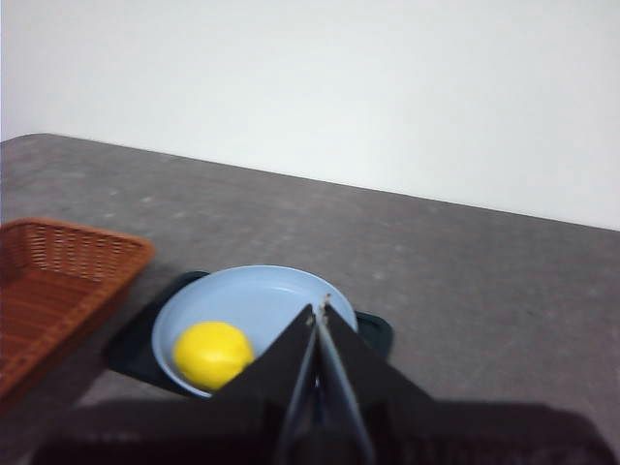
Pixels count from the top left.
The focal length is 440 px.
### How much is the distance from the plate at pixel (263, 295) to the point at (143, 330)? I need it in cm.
13.0 centimetres

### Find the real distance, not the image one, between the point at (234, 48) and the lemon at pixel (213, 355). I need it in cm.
57.8 centimetres

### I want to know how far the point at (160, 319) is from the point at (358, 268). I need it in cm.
26.3 centimetres

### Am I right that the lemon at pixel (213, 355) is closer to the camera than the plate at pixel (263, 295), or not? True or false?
True

